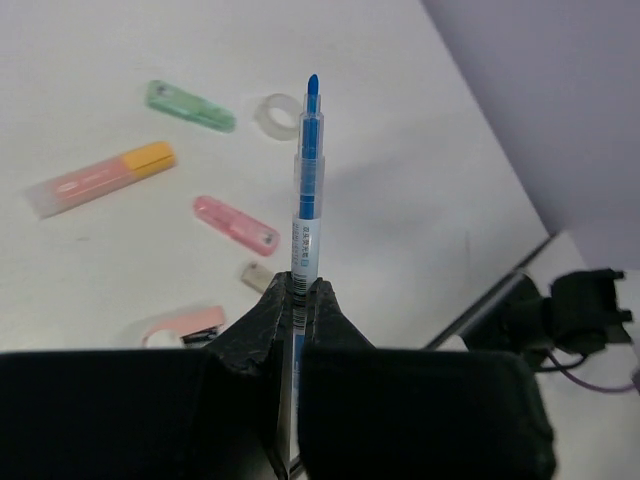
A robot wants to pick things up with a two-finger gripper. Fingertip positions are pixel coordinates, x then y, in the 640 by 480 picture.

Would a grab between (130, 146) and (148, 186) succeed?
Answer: Yes

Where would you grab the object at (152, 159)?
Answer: [[98, 151], [127, 198]]

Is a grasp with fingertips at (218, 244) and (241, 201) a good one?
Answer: Yes

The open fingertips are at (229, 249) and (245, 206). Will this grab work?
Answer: Yes

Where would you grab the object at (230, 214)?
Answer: [[226, 246], [246, 207]]

